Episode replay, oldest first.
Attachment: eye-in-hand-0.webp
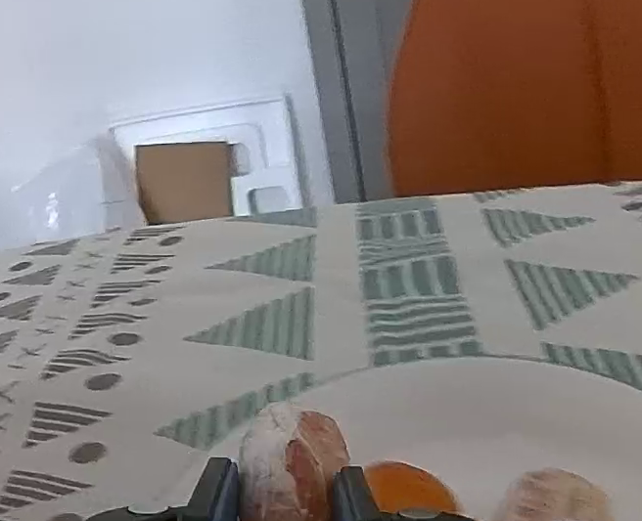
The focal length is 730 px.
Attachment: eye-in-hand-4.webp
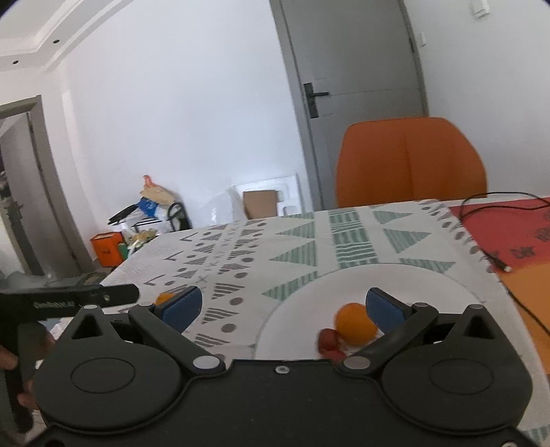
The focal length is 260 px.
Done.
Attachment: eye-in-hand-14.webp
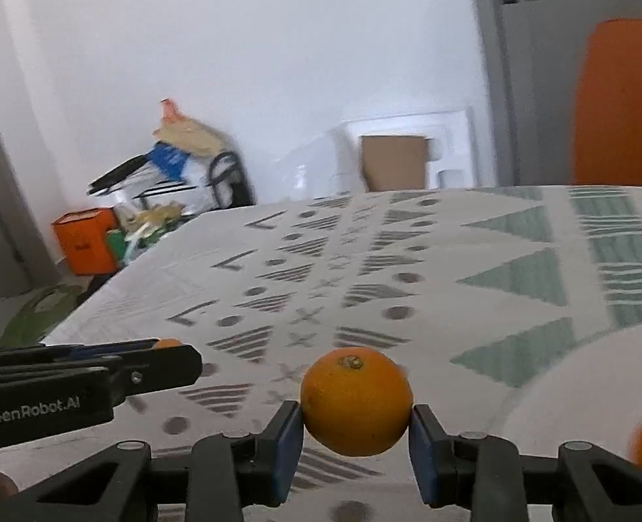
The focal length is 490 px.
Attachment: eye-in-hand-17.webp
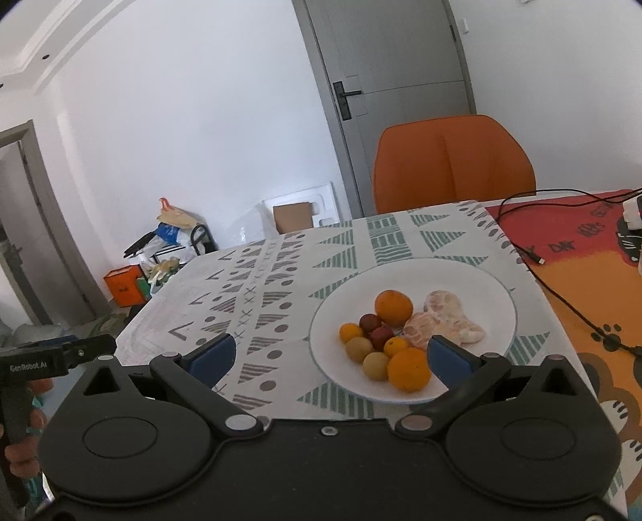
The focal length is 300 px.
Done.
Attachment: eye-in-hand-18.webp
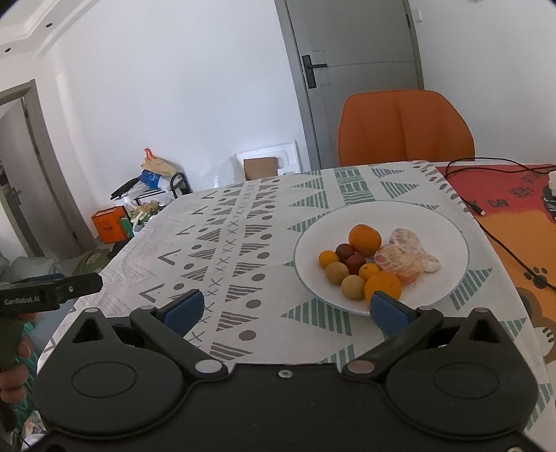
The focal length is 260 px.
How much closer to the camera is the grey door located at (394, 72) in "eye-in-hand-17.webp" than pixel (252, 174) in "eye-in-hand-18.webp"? 451 millimeters
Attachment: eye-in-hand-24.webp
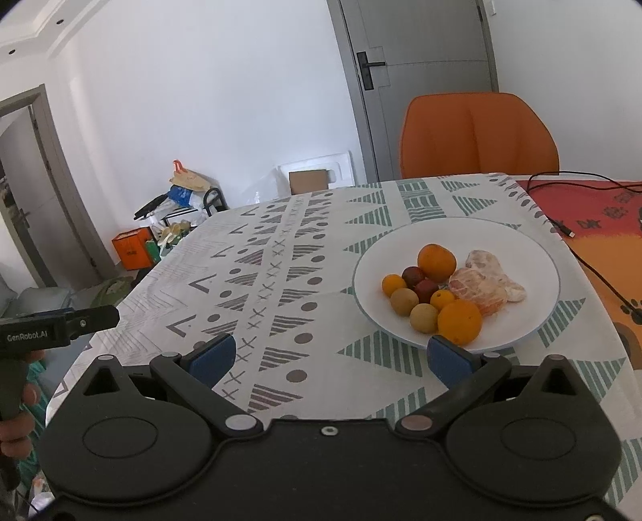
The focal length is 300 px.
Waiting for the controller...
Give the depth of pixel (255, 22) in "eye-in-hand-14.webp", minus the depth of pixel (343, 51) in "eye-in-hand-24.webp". 295 millimeters
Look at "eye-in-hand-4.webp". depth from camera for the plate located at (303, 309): 249 millimeters
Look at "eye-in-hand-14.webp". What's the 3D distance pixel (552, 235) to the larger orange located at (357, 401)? 296 millimeters
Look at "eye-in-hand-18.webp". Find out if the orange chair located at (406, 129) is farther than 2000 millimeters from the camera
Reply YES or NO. NO
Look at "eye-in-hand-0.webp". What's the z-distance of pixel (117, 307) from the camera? 460 millimeters
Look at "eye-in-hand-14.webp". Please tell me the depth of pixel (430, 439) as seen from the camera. 102 millimeters
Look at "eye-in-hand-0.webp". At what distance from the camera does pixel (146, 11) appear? 1674 millimeters
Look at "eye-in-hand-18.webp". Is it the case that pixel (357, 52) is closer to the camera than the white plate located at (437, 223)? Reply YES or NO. NO
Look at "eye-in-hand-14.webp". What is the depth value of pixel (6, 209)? 2407 millimeters
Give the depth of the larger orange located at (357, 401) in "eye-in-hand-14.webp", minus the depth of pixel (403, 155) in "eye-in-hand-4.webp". -573 millimeters
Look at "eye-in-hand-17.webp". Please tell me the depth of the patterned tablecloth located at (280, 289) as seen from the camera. 456 millimeters
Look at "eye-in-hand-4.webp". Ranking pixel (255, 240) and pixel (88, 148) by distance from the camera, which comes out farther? pixel (88, 148)
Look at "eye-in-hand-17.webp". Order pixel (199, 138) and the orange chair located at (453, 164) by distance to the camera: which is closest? the orange chair located at (453, 164)
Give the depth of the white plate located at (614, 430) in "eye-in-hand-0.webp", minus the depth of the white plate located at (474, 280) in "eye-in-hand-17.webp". -60 millimeters
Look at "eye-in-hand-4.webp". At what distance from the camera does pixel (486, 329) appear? 60 millimeters
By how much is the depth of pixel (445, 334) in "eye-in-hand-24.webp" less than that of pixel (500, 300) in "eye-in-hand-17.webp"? 38 millimeters
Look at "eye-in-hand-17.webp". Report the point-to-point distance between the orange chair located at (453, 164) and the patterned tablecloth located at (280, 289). 641 millimeters
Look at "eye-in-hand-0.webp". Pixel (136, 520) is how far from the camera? 93 millimeters
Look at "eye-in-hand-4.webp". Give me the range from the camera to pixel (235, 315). 302 millimeters
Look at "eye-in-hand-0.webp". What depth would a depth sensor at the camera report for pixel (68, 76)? 1758 millimeters
